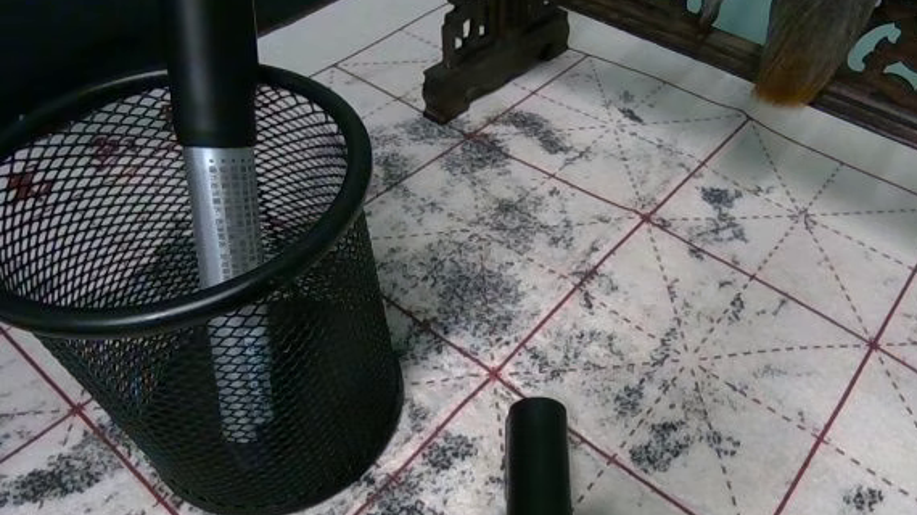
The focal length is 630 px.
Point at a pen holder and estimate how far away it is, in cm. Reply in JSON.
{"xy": [288, 372], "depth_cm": 14.8}
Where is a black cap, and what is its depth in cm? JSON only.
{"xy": [217, 100], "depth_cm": 14.4}
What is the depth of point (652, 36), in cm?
26.2
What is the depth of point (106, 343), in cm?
12.6
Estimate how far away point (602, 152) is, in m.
0.296
